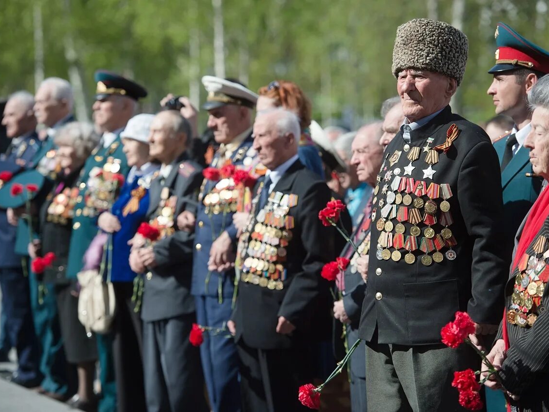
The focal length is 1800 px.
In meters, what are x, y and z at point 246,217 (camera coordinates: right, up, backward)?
(-0.18, -0.07, -11.38)

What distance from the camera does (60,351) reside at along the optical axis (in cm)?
1581

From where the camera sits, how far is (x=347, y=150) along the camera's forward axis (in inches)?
581

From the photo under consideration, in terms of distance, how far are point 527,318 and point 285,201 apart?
3899 mm

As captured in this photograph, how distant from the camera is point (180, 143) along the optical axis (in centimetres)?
1330

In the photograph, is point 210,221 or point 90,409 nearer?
point 210,221

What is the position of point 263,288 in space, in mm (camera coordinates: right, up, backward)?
(-63, -484, -10509)

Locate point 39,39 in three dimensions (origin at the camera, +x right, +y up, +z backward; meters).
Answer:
(-8.67, 6.14, -66.44)

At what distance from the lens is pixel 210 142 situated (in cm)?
1582

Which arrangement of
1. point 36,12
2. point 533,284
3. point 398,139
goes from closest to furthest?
1. point 533,284
2. point 398,139
3. point 36,12

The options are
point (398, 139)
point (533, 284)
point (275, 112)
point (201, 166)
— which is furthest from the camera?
point (201, 166)

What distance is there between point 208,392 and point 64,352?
307 cm

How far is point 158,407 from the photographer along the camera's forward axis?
42.2 feet

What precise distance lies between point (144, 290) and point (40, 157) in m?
4.29

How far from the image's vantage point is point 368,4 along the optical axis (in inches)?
2225

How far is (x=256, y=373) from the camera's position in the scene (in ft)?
35.2

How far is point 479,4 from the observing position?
4268cm

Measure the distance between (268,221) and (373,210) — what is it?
8.44 ft

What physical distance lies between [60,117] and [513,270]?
1092 centimetres

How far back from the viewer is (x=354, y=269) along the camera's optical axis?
9.64 m

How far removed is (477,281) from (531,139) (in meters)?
0.68

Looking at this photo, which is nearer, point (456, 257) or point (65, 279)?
point (456, 257)

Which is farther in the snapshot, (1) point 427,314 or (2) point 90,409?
(2) point 90,409
